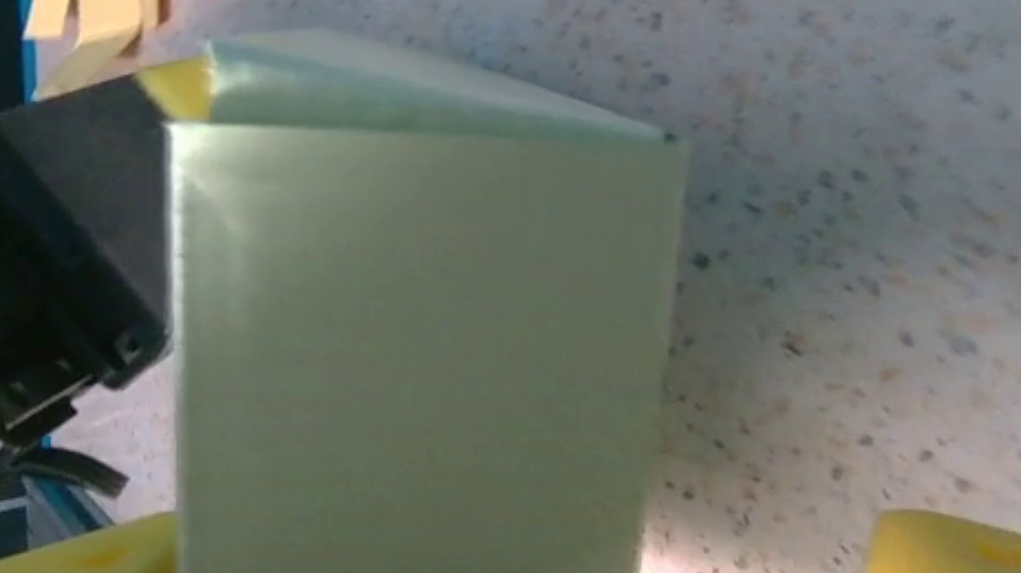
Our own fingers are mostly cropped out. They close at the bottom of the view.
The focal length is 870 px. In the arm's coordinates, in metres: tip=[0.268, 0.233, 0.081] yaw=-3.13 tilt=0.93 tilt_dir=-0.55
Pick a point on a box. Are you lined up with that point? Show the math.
Box: pixel (417, 399)
Where the gripper would land if lowered straight down: (543, 554)
Gap right in the image ≈ 0.013 m (measured parallel to the ground, though from here the point appears left of the landing spot)
Gap up in the image ≈ 0.022 m
Image right, in the arm's axes = (cos(yaw), sin(yaw)) = (cos(-3.13), sin(-3.13)) = (-1.000, -0.012)
Image up, in the arm's axes = (-sin(yaw), cos(yaw)) = (0.012, -1.000)
Move = gap right × image right + gap up × image up = 0.013 × (-1.000, -0.012) + 0.022 × (0.012, -1.000) = (-0.013, -0.022) m
Goal = tip + move = (0.268, 0.233) + (-0.013, -0.022) = (0.255, 0.211) m
Length of the move = √((-0.013)² + (-0.022)²) = 0.026 m
Lined up (within 0.02 m)? 0.026 ≥ 0.02, so no
